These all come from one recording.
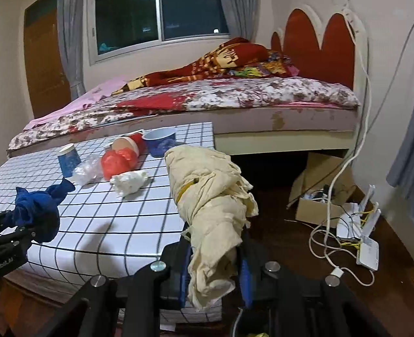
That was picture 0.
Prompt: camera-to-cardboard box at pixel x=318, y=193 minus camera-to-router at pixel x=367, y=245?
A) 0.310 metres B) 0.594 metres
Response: A

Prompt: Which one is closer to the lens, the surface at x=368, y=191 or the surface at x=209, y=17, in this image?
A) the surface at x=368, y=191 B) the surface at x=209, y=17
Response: A

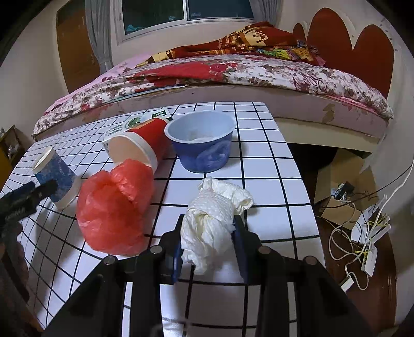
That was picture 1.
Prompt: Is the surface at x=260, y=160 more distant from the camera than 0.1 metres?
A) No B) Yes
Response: B

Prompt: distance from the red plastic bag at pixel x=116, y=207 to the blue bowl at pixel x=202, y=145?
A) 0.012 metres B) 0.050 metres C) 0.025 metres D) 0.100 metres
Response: D

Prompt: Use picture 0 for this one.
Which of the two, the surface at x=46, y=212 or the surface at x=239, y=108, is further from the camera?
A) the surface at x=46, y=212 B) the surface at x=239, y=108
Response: B

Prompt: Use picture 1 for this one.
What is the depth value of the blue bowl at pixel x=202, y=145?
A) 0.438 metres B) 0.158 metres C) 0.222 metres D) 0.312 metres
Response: B

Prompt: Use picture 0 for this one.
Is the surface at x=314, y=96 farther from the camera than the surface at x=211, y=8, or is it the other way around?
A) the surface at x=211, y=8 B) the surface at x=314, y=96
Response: A

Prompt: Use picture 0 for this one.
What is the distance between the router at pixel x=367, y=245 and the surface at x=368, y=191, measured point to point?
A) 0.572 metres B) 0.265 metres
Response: B

